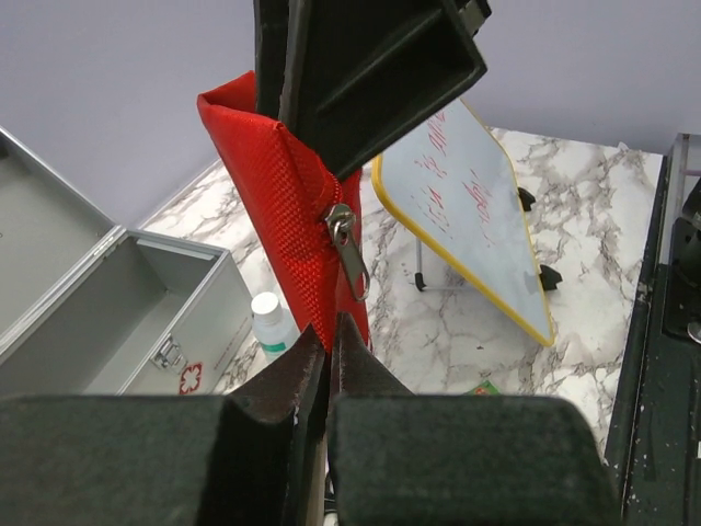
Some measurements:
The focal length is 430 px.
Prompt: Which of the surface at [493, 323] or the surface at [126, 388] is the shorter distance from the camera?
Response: surface at [126, 388]

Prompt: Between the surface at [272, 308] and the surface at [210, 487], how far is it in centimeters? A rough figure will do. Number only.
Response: 41

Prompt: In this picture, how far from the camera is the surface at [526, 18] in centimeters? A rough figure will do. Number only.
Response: 67

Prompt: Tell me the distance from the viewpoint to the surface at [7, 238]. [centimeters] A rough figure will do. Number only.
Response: 47

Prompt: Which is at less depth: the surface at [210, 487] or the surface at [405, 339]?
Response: surface at [210, 487]

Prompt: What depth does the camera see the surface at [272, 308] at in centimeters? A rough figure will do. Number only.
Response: 43

